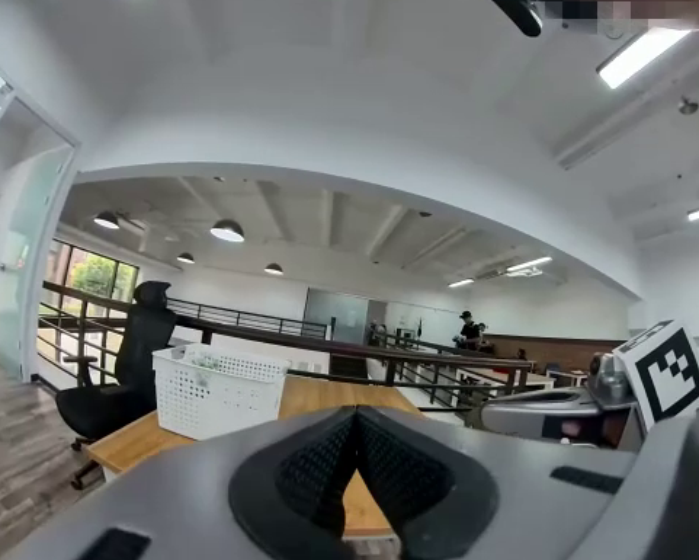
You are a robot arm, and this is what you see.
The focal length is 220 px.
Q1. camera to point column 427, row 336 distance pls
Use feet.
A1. 20.2 feet

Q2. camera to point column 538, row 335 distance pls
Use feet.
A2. 13.3 feet

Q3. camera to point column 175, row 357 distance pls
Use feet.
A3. 1.8 feet

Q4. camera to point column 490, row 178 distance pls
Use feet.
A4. 5.8 feet

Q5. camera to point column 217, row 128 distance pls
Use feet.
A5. 5.0 feet

